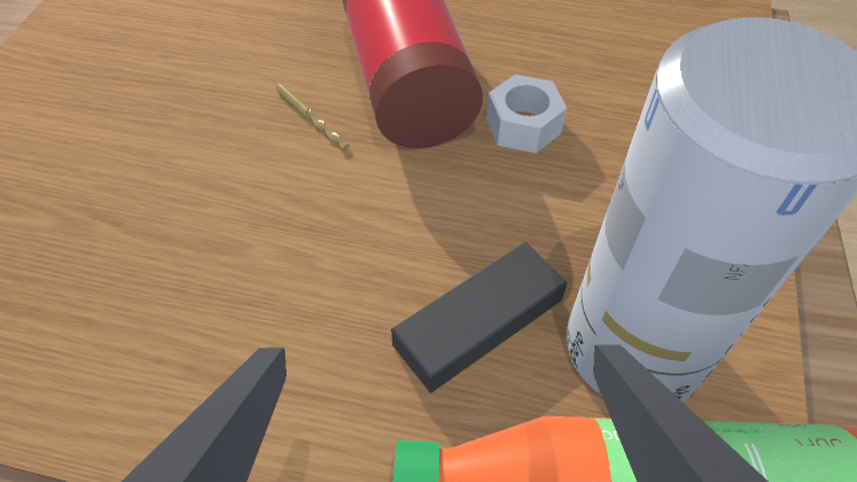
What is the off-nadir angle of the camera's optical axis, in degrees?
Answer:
35
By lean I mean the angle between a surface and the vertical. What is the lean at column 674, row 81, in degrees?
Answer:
46
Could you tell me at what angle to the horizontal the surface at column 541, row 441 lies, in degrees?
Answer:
33
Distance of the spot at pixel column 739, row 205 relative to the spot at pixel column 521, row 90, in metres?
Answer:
0.188
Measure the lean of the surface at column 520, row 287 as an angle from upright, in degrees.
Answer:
90
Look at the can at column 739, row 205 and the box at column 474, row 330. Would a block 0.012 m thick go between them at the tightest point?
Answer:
No
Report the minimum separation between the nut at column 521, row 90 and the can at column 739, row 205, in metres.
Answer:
0.078
